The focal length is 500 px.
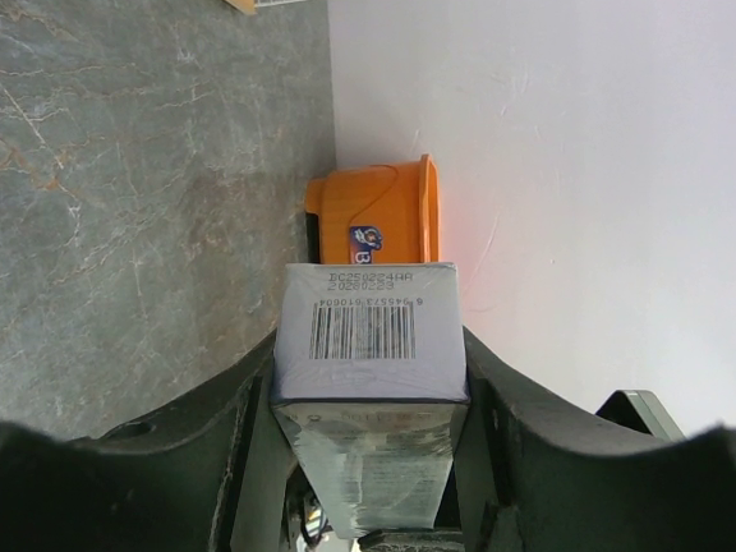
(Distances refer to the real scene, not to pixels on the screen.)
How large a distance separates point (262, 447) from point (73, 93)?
0.272 m

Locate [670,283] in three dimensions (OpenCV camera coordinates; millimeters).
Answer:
(519, 12, 843)

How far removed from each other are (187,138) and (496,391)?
37.4 centimetres

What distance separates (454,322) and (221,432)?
59mm

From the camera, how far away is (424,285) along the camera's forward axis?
0.399 ft

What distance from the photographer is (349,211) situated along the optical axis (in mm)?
663

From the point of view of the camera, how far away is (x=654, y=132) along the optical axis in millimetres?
802

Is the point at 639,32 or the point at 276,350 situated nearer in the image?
the point at 276,350

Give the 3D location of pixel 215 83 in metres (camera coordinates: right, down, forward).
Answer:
(-0.136, -0.172, 0.445)

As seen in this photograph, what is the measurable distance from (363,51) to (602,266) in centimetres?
55.7

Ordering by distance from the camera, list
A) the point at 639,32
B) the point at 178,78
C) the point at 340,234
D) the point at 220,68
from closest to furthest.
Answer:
the point at 178,78, the point at 220,68, the point at 340,234, the point at 639,32

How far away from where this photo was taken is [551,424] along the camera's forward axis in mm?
73

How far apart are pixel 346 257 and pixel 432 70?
0.397m

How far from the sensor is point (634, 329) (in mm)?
871

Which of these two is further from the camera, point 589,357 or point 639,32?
point 589,357

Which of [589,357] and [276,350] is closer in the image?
[276,350]

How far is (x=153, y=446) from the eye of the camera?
0.061m

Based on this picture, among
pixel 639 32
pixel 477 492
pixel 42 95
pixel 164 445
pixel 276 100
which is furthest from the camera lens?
pixel 639 32

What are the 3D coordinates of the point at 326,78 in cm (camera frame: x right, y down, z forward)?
(-6.7, -32.0, 80.6)

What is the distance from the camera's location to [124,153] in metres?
0.323

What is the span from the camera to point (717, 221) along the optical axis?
81.0 centimetres

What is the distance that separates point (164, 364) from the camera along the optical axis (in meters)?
0.362

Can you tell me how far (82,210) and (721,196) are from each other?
0.909 metres
